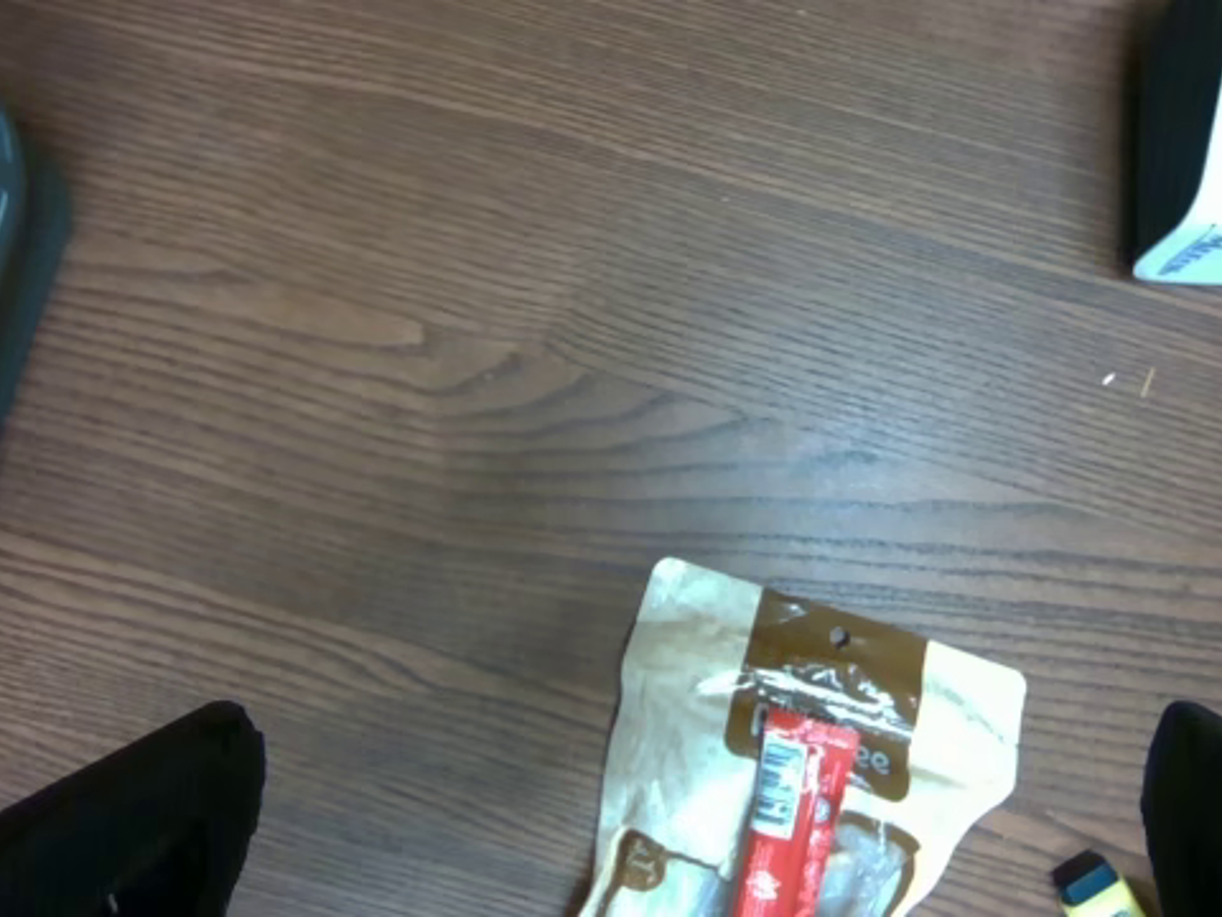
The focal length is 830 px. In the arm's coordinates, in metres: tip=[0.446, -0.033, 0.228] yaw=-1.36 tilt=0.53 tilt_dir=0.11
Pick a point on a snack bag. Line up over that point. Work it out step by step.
Snack bag: at (742, 650)
Going straight down, the gripper lands at: (655, 587)
Error right in the picture ~ 0.033 m
Error up in the picture ~ -0.023 m
Picture right, in the arm's axes = (cos(yaw), sin(yaw)) = (cos(-1.36), sin(-1.36)) = (0.209, -0.978)
Picture up, in the arm's axes = (-sin(yaw), cos(yaw)) = (0.978, 0.209)
Move = error right * picture right + error up * picture up = 0.033 * (0.209, -0.978) + (-0.023) * (0.978, 0.209) = (-0.016, -0.037) m
Goal = tip + move = (0.446, -0.033) + (-0.016, -0.037) = (0.430, -0.070) m
Distance to move = sqrt((-0.016)**2 + (-0.037)**2) = 0.040 m
Lined up before the move (within 0.02 m)? 0.040 >= 0.02, so no
